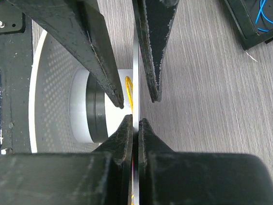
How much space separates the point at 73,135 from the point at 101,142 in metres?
0.029

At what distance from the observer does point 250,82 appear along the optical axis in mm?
309

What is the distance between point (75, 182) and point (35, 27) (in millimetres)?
377

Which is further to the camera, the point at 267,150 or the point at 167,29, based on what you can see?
the point at 267,150

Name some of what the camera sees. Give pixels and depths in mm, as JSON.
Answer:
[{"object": "hub", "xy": [95, 113], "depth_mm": 180}]

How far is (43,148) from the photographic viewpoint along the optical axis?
0.133 m

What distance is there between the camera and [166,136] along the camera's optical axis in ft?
1.008

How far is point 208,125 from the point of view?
0.306 m

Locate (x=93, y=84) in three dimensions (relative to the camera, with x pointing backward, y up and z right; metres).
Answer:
(-0.184, 0.017, -0.041)

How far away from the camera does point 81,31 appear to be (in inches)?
3.33

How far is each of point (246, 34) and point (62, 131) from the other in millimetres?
289

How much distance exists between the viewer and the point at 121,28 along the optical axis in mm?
328

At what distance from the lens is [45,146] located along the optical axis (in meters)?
0.136

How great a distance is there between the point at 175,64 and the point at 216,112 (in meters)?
0.103

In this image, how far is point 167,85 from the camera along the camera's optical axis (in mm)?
315

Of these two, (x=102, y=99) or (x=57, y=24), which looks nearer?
(x=57, y=24)

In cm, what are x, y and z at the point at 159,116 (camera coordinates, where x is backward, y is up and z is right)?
(-31.1, -2.2, 3.7)

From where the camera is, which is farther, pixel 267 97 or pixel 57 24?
pixel 267 97
